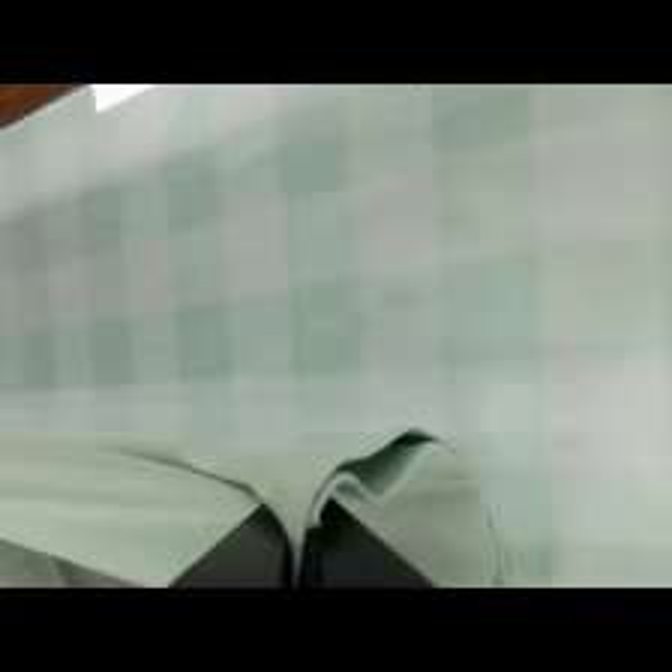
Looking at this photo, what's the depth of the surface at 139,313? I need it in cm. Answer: 39.1 centimetres
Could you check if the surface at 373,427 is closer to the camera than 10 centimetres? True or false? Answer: false
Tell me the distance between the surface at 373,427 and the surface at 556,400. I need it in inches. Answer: 3.1 inches
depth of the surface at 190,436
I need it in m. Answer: 0.376 metres
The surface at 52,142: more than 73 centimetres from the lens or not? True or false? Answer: false
